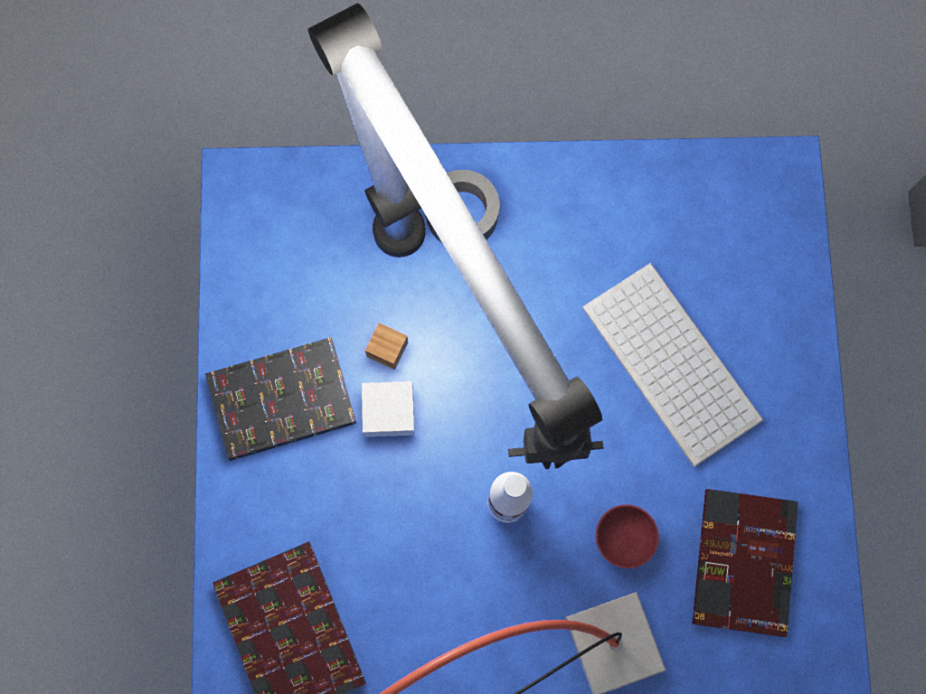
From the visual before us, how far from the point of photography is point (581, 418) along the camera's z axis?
1.537 meters

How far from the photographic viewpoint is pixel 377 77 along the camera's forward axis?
1536 millimetres

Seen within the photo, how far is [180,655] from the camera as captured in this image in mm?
2605

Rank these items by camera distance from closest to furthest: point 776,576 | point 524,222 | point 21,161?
1. point 776,576
2. point 524,222
3. point 21,161

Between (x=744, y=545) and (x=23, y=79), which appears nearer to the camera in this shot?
(x=744, y=545)

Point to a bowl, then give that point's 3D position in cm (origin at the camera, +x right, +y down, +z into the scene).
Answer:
(627, 536), at (24.8, 28.6, 192.9)

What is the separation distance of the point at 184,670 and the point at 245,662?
2.617 ft

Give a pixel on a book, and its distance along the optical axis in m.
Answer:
(280, 398), 1.947 m

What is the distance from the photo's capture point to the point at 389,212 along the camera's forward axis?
1.841 meters

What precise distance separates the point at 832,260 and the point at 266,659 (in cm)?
158.4

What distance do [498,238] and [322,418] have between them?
402 mm

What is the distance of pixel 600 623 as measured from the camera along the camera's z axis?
6.154ft

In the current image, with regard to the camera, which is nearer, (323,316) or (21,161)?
(323,316)

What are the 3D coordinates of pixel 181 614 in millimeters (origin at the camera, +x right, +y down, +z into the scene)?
(-579, 549, 2623)

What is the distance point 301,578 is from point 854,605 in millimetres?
827

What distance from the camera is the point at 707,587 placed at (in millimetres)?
1904

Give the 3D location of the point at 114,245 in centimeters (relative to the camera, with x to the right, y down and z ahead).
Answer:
(-76.3, -22.3, 279.4)

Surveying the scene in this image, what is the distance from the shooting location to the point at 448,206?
60.51 inches

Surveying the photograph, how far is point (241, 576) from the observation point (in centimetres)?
189.4
